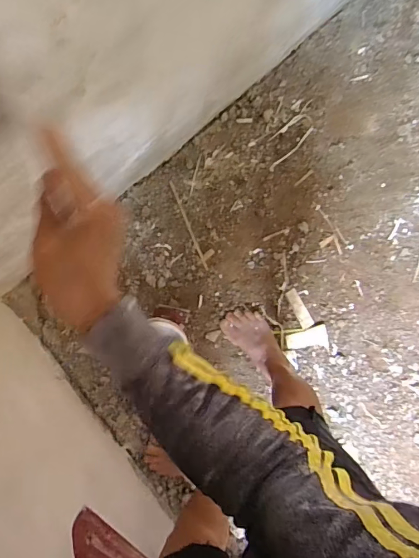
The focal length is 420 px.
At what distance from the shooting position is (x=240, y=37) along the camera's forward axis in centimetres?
67.3

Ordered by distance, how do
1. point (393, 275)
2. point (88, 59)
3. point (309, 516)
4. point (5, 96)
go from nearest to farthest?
point (309, 516), point (5, 96), point (88, 59), point (393, 275)

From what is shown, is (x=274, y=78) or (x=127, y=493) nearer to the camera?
(x=127, y=493)

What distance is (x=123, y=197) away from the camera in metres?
1.082

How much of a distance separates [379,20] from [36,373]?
1249 millimetres

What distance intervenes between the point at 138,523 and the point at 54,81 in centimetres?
94.6

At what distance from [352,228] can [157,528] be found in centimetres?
93.7

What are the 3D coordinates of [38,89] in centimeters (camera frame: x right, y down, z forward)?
(-14.6, -16.0, 34.5)

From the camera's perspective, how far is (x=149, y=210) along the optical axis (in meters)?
1.119

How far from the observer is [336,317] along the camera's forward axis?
4.078 feet

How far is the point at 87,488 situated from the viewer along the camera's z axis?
2.706 feet

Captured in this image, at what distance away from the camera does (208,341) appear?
1177mm

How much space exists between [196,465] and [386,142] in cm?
111.6

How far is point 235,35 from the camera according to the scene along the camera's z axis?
0.651 metres

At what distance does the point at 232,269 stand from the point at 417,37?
790mm

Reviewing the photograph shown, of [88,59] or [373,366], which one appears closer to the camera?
[88,59]

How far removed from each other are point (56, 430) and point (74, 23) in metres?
0.761

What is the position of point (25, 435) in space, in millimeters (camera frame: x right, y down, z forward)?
(-334, 284, 716)

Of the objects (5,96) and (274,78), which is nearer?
(5,96)

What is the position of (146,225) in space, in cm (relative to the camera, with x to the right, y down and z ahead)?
(-17.6, -14.4, 112.3)

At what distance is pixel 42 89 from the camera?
34.8 centimetres

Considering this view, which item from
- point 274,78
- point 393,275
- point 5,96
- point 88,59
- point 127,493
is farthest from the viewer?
point 393,275

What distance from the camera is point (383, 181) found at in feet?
3.960
